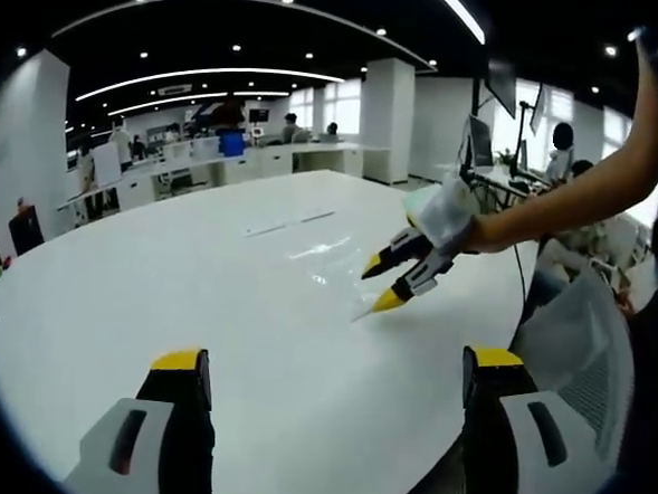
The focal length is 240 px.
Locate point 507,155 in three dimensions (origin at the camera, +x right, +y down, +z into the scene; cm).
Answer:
(264.3, -133.5, 257.3)

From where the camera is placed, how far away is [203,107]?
472.2cm

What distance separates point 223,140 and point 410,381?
2.67 m

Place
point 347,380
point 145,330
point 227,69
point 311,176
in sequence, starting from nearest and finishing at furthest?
point 347,380, point 145,330, point 311,176, point 227,69

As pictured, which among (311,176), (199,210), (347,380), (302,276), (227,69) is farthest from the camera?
(227,69)

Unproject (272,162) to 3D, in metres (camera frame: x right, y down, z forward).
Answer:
(-0.647, -0.948, 2.505)

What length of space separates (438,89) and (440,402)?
566.6 centimetres

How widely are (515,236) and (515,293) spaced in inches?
9.04

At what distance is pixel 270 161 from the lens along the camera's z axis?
2496mm

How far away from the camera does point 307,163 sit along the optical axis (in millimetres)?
3839

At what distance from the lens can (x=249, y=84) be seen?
5111 millimetres

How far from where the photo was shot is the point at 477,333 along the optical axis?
0.29m

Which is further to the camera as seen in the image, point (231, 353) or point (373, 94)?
point (373, 94)

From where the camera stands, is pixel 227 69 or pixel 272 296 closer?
pixel 272 296

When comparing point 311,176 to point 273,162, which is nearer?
point 311,176

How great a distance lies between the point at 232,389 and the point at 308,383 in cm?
9.0

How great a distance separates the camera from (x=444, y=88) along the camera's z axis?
151.19 inches

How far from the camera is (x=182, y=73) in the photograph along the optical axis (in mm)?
3242

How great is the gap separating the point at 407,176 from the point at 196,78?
18.860 ft

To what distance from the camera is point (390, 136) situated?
4229 mm

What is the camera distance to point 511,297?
36.0 cm

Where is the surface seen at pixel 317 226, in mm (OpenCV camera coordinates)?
(-30, -55, 634)

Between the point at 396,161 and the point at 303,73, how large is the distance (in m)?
3.22
